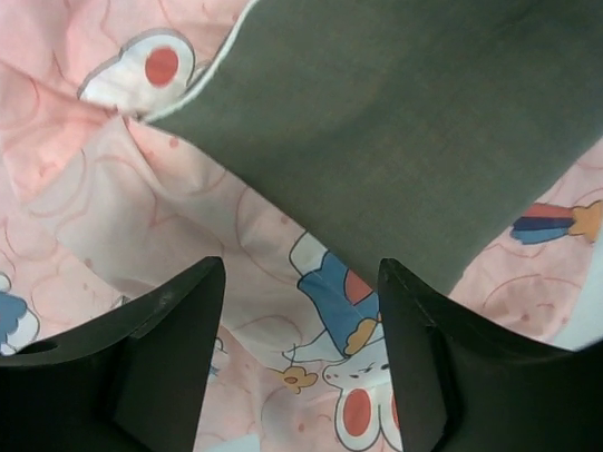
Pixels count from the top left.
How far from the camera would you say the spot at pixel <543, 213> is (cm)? 22.7 centimetres.
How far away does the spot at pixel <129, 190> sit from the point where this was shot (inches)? 6.6 inches.
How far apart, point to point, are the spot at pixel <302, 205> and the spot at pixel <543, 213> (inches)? 5.2 inches.
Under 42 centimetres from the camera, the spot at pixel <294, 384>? Yes.
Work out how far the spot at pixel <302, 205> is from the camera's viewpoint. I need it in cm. 19.8 centimetres.
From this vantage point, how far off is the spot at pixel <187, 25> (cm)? 21.2 centimetres.
